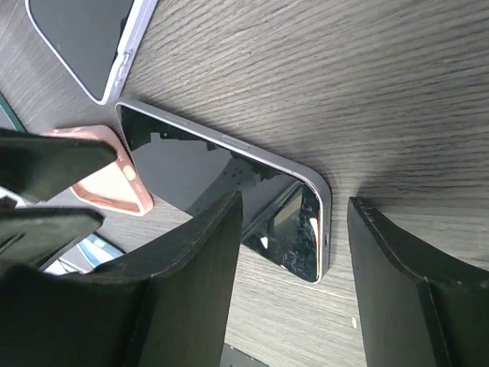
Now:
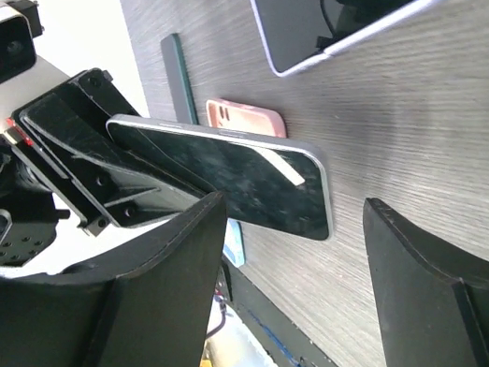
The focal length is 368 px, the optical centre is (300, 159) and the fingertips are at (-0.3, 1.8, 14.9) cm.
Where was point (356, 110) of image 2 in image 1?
[167, 98]
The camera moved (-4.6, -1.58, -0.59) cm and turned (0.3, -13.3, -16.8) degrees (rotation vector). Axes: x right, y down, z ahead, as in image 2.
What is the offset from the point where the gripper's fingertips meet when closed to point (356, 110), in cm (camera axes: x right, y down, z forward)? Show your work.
Match in image 1: (167, 98)
Lens distortion: small
With the camera's turn undone = (167, 98) rotated by (-0.3, 13.3, 16.8) degrees = (278, 81)
Disparity in x = 278 - 356 = -78 px
Pixels from centre = 278 - 300 = -22 px
Depth = (focal length × move right - pixels from centre × move ahead) / disparity = (368 × (-4.6) - (-22) × (-0.59)) / (-78) = (-1692.8 - 12.98) / (-78) = -1705.78 / (-78) = 21.9 cm
Right of the camera = (x - centre x) × depth / focal length = (356 - 300) × 21.9 / 368 = 3.3 cm
Down from the camera = (y - centre y) × depth / focal length = (110 - 159) × 21.9 / 368 = -2.9 cm
Offset = (right, down, depth) - fingertips = (3.3, -2.9, 21.9) - (-0.3, 1.8, 14.9) = (3.6, -4.7, 7.0) cm
Would closing now pinch that exact spot? no
